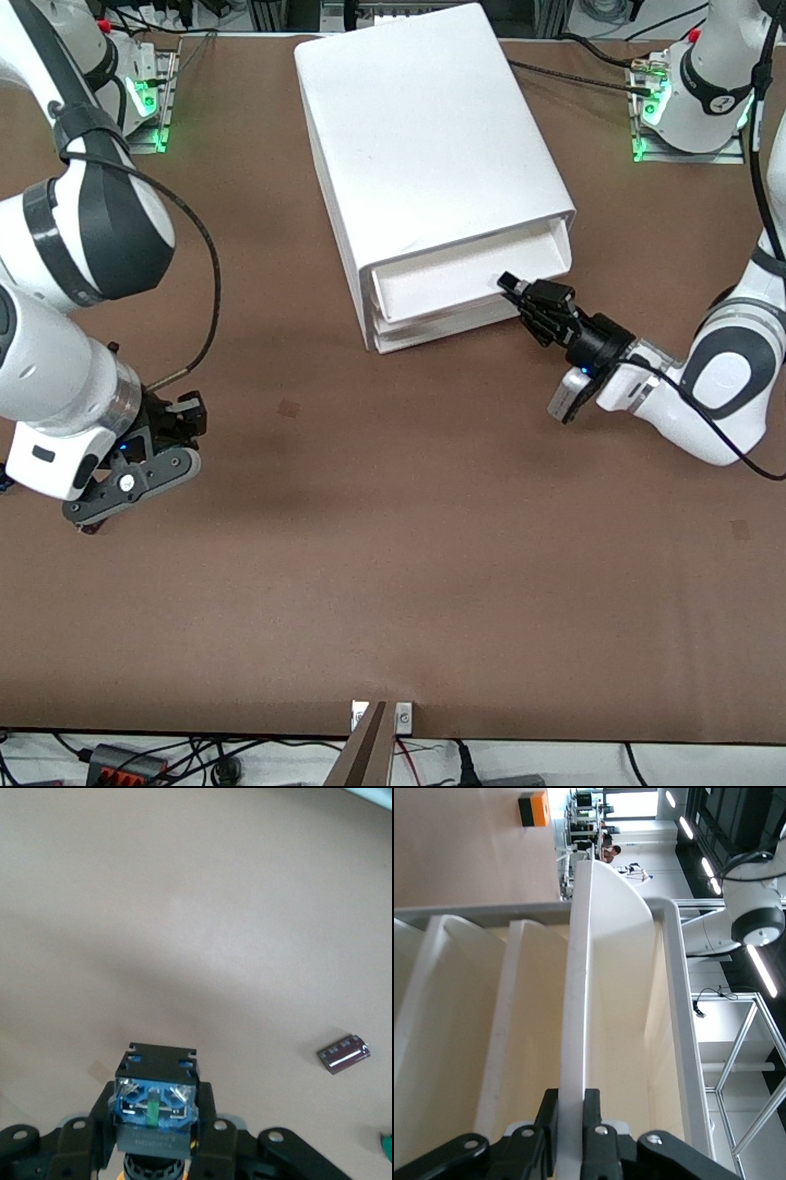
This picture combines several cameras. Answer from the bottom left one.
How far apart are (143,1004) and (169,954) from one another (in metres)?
0.07

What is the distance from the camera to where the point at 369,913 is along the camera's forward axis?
39.7 cm

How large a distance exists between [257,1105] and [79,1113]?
0.24m

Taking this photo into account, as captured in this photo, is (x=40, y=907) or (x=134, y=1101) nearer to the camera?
(x=134, y=1101)

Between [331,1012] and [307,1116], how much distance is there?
0.14 m

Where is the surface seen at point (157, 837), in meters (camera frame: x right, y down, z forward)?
(-0.048, -0.185, 0.395)

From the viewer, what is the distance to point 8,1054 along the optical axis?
0.43 metres

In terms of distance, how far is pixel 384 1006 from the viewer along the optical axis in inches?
16.02

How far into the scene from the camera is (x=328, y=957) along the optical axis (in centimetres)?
40.3

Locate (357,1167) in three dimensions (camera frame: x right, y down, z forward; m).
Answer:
(0.215, 0.245, 0.428)

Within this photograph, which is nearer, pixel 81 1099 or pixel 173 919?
pixel 173 919

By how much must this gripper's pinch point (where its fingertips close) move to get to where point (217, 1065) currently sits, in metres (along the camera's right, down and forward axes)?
(0.047, 0.047, 0.258)

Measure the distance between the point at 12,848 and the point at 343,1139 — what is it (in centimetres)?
58.3

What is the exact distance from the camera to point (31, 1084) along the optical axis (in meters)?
0.43

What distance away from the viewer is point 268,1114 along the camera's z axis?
1.393 ft

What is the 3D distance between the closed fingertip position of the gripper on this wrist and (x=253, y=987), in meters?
0.27

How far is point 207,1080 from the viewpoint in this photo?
1.387 ft

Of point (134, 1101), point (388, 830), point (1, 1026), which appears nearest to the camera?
point (134, 1101)

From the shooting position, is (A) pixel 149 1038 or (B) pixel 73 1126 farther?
(A) pixel 149 1038

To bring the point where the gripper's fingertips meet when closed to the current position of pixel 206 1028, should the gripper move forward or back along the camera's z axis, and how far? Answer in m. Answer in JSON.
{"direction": "forward", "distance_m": 0.253}

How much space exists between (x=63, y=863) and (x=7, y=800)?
11.0 cm

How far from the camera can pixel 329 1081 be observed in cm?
41.8

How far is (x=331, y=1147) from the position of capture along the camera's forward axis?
427 mm

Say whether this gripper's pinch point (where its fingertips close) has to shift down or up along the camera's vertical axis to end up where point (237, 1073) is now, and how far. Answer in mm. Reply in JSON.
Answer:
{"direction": "down", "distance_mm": 58}

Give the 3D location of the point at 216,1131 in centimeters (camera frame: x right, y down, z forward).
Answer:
(0.7, 5.3, 11.3)

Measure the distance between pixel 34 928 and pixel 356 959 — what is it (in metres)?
0.42

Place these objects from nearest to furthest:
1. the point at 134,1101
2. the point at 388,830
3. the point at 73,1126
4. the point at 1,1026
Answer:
1. the point at 73,1126
2. the point at 134,1101
3. the point at 388,830
4. the point at 1,1026
